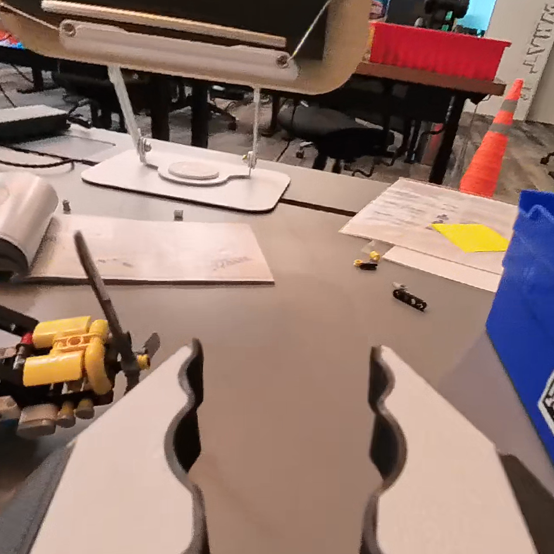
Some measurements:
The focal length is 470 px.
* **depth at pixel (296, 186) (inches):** 26.0
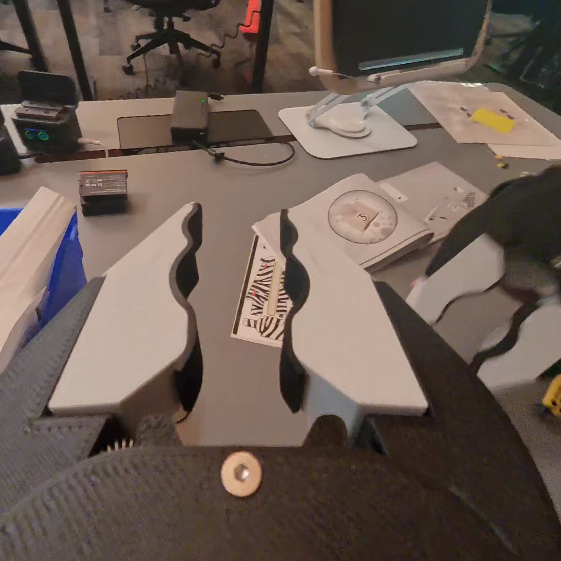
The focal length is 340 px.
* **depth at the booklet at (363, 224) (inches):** 17.1
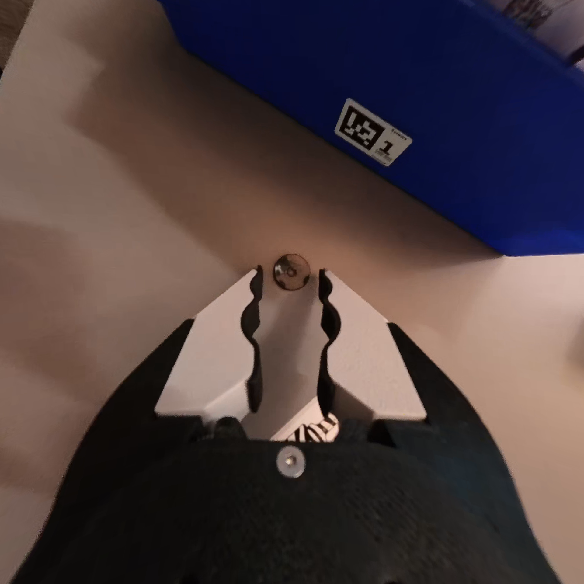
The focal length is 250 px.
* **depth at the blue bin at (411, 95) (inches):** 4.0
